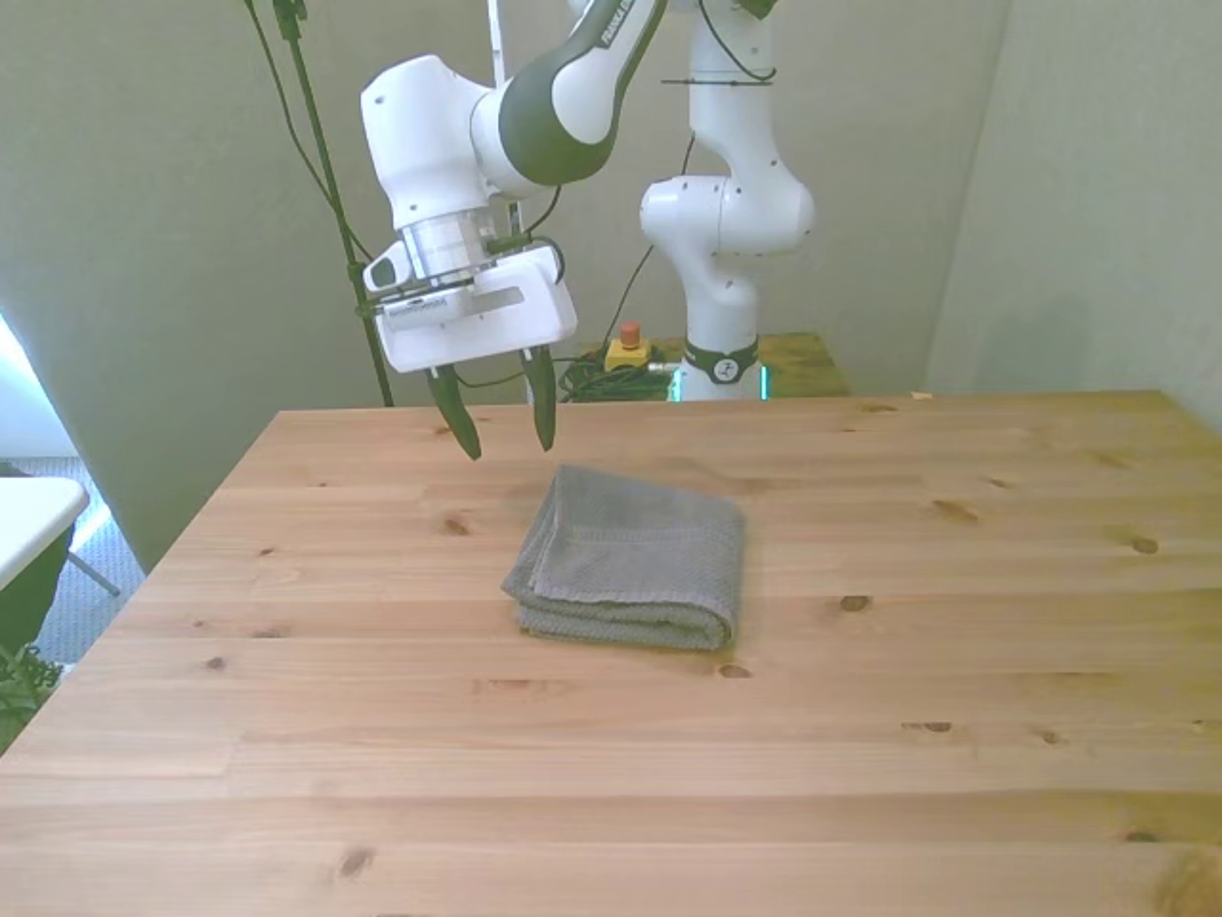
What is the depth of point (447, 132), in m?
0.626
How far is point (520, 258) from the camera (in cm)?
64.1
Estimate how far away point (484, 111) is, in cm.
64.7
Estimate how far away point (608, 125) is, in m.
0.628
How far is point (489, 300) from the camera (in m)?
0.670
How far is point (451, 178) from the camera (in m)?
0.635
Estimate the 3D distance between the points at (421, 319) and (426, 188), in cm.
12.4
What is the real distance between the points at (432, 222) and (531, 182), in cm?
9.5
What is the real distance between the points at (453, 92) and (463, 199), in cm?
8.9
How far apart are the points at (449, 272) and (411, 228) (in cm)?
4.7
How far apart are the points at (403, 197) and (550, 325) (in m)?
0.163
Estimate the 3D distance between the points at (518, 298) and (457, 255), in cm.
6.3
